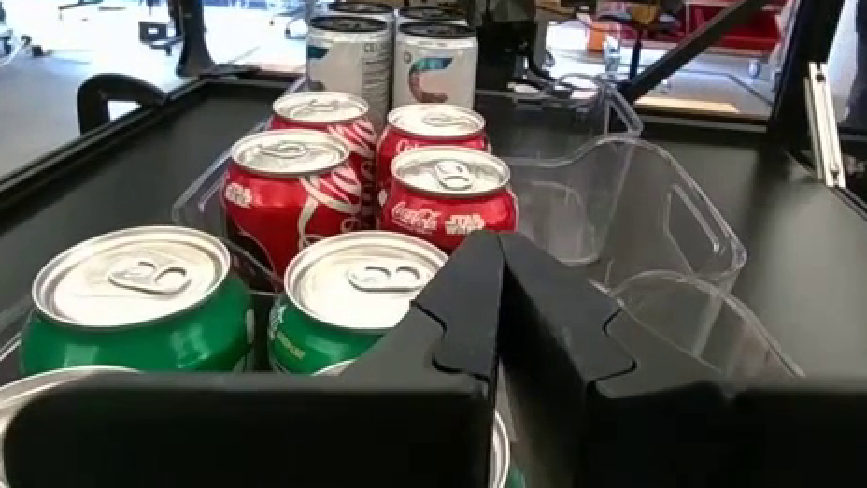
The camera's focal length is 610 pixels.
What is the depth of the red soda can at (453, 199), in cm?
28.6
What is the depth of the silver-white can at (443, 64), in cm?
42.9
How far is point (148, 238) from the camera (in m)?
0.192
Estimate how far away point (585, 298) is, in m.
0.077
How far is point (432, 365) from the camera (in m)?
0.060
